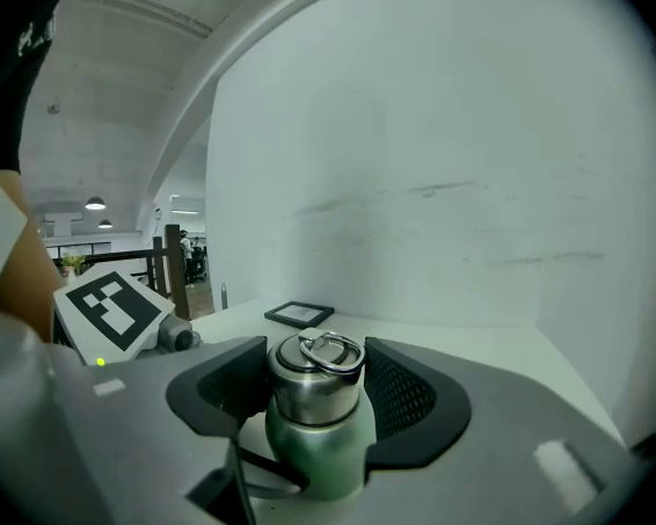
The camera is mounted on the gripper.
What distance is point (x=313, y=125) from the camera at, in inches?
16.3 inches

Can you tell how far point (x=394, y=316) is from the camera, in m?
0.388 meters

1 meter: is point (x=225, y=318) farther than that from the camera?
no

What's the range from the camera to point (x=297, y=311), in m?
0.464 meters

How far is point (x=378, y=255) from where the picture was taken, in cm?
38.7 centimeters

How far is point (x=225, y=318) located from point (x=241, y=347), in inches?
17.7 inches

